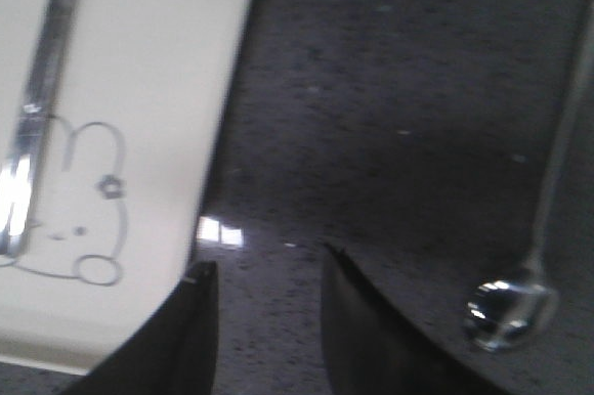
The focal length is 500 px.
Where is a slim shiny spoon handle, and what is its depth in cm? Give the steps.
Location: (14, 190)
Edge pixels: (25, 85), (55, 92)
Size in the image = √((55 - 25)² + (92 - 85)²) = 31 px
Real size ≈ 1.3 cm
Depth = focal length · real size / size in the image = 500 · 1.3 / 31 = 21.0 cm
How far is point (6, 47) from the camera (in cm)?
21.8
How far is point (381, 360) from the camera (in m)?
0.074
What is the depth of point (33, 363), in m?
0.229
